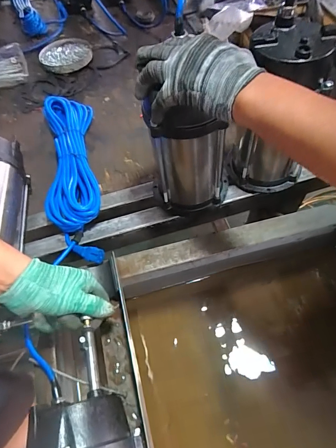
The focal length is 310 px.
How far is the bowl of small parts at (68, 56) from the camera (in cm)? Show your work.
Endpoints: (40, 63), (92, 48)
Real span ≈ 15.0 cm
Span in pixels = √((92 - 40)² + (63 - 48)²) = 54 px
Depth = focal length · real span / span in pixels = 310 · 15.0 / 54 = 86.1 cm
